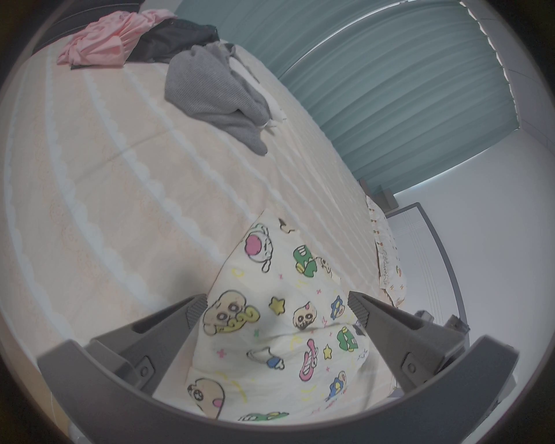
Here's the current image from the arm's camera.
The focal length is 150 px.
Question: Tell me the distance between the camera and pixel column 209, row 204.
a. 29.9 centimetres
b. 17.4 centimetres
Answer: b

Question: Which is the more distant of pixel column 305, row 272 and pixel column 139, row 191?
a. pixel column 305, row 272
b. pixel column 139, row 191
Answer: a

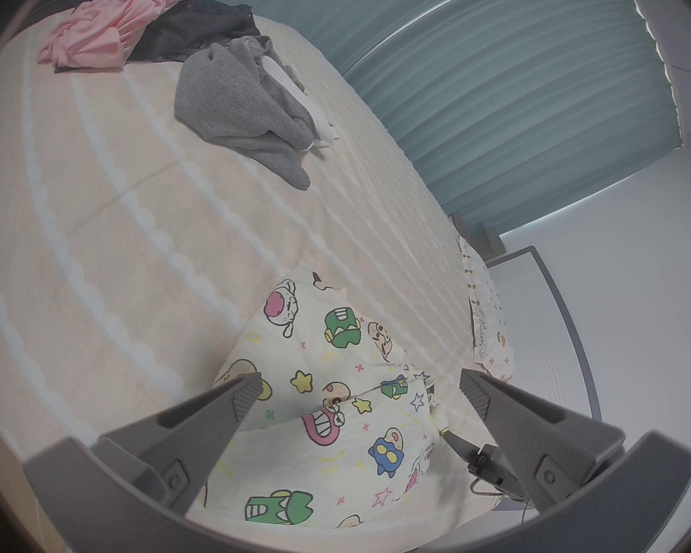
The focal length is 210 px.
Question: Tell me the distance between the camera and pixel column 455, row 163.
a. 1254.5 centimetres
b. 265.3 centimetres
c. 576.9 centimetres
d. 122.0 centimetres
Answer: d

Question: Which is the more distant of pixel column 216, row 145 and pixel column 344, row 156?
a. pixel column 344, row 156
b. pixel column 216, row 145
Answer: a

